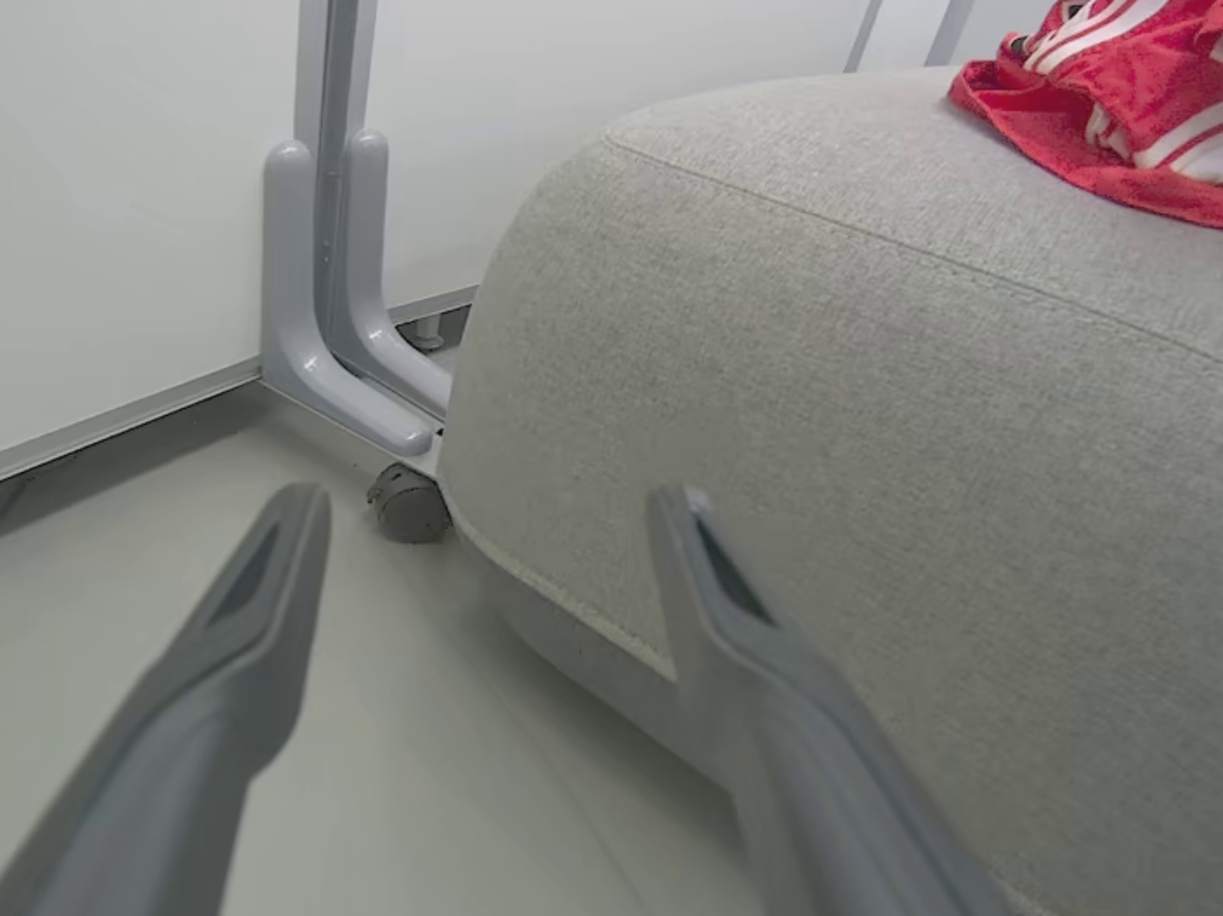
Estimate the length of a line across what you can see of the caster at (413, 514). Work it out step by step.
True size ≈ 6.4 cm
Endpoints: (389, 465), (427, 542)
Size in pixels = √((427 - 389)² + (542 - 465)²) = 86 px
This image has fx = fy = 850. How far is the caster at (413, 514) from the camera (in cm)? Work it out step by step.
Depth = focal length × true size / size in pixels = 850 × 6.4 / 86 = 63.3 cm
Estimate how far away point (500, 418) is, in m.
0.428
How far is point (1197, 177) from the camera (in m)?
0.318
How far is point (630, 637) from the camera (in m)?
0.417
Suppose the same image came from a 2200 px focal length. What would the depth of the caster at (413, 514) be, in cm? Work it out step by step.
Depth = focal length × true size / size in pixels = 2200 × 6.4 / 86 = 163.7 cm
